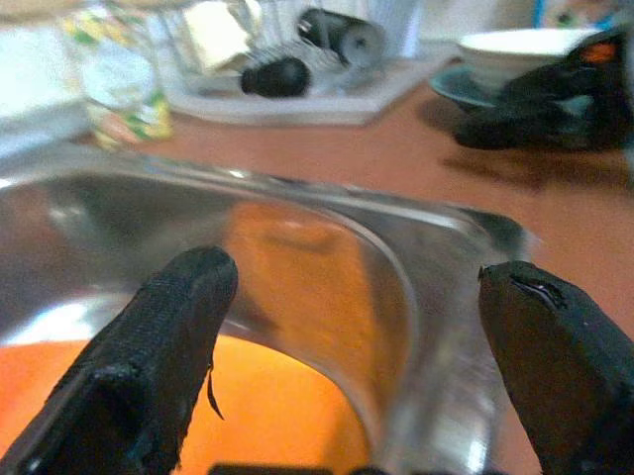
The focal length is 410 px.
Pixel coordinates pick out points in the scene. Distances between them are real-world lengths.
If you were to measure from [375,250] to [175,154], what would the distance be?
9.60 inches

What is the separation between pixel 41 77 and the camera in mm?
433

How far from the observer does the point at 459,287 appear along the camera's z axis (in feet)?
0.609

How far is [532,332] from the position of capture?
0.078 meters

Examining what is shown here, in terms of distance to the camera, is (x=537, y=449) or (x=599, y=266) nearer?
(x=537, y=449)

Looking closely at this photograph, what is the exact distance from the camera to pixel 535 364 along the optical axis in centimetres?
7.7

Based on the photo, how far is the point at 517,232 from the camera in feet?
0.721

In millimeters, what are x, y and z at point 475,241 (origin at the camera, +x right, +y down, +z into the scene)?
(83, 1, 214)

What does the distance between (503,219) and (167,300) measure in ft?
0.681

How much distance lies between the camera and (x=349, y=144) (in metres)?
0.368

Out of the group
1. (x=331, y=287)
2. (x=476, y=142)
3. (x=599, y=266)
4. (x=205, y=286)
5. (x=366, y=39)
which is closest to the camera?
(x=205, y=286)

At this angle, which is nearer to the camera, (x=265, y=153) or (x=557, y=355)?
(x=557, y=355)

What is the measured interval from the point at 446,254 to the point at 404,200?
60 millimetres

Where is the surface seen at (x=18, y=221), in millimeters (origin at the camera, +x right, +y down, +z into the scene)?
(-257, -16, 338)

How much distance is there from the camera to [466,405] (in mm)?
137

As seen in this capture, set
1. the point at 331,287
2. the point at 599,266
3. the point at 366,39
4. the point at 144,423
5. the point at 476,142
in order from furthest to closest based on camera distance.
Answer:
the point at 366,39 → the point at 476,142 → the point at 331,287 → the point at 599,266 → the point at 144,423

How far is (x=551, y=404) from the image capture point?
72 mm

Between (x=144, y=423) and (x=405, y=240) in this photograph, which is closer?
(x=144, y=423)

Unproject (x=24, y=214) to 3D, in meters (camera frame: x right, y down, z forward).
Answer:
(-0.253, -0.022, 0.339)

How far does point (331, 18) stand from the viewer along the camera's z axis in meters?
0.606

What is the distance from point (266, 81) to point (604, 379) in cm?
41.5

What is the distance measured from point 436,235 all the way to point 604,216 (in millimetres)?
106

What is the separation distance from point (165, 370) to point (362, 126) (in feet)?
1.238
